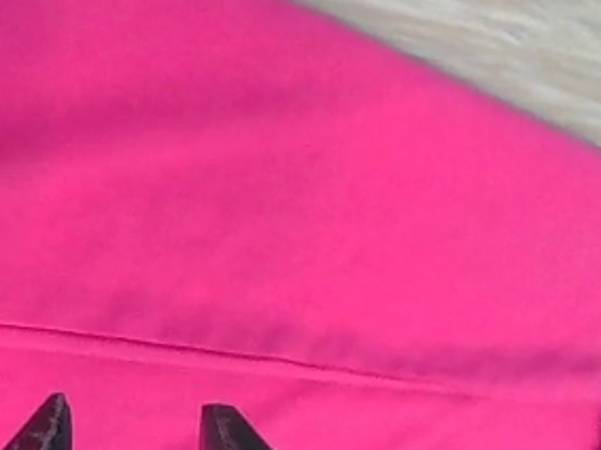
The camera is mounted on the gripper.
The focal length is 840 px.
Looking at this photo, is point [247, 189] farther from the camera than point [325, 359]?
Options: No | Yes
=> No
What distance is point [355, 187] from the camera at?
Options: 14.1 cm | 27.1 cm | 52.2 cm
=> 27.1 cm
Point [325, 359] and point [247, 189]: distance?
Options: 5.3 cm | 7.7 cm
=> 7.7 cm
How far does point [355, 187] sit from point [75, 113]?
Options: 19.1 cm | 9.7 cm | 4.9 cm
=> 9.7 cm
